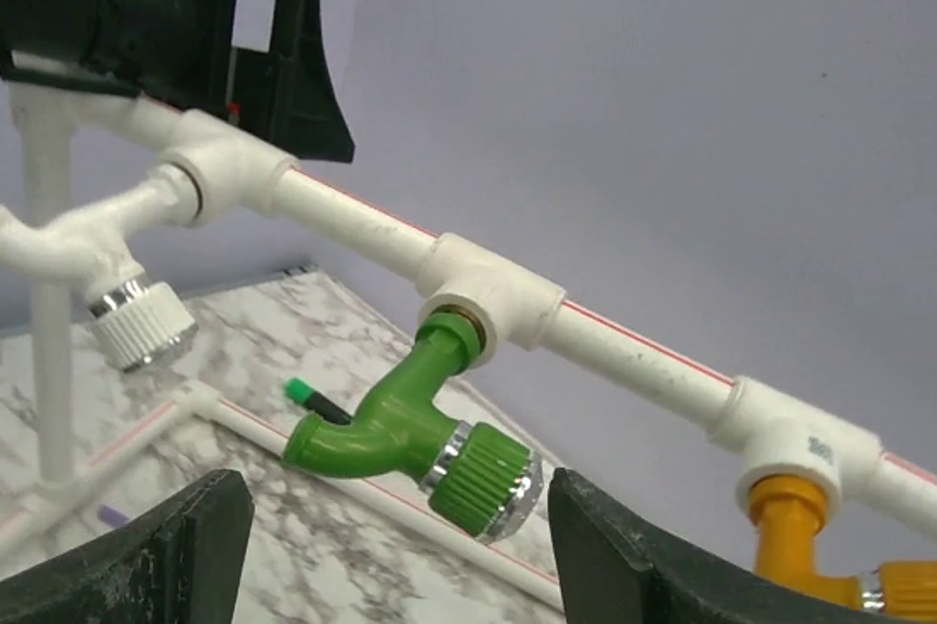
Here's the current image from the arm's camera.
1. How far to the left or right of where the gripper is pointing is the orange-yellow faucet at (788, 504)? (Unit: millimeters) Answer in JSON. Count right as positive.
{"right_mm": 145}
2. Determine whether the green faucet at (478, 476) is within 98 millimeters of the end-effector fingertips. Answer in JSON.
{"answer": true}
